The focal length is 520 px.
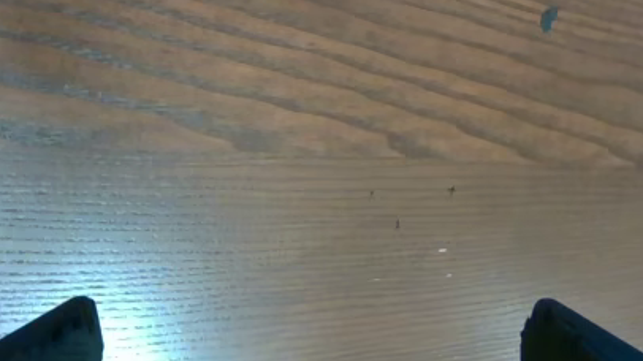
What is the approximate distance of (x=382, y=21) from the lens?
24.0 centimetres

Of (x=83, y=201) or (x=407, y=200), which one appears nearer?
(x=83, y=201)

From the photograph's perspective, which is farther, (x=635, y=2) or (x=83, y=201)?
(x=635, y=2)

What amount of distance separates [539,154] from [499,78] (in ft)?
0.20

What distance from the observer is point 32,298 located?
20.0 centimetres

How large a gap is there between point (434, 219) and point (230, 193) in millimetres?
119

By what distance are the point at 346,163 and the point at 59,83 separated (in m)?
0.13

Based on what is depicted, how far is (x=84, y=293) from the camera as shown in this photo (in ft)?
0.69

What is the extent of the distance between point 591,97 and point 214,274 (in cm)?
25.3

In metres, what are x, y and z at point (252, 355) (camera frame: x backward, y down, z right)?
(-0.255, 0.085, -0.034)

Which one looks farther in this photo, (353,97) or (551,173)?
(551,173)

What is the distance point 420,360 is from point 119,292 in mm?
181

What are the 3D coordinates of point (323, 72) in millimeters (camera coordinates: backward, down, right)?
(-232, -50, 1)

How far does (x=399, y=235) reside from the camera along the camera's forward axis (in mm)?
278

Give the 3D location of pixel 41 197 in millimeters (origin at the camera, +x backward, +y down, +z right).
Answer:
(-192, 6, -106)

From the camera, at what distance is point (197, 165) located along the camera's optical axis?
0.22 metres

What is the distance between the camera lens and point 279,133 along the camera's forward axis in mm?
230

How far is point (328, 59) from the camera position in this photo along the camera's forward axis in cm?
23.2

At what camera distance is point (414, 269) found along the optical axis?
0.29 metres

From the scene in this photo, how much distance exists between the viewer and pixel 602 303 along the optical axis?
0.38 m

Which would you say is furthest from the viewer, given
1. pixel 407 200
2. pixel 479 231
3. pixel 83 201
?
pixel 479 231

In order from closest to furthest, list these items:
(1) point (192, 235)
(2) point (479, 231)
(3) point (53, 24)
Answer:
(3) point (53, 24) < (1) point (192, 235) < (2) point (479, 231)
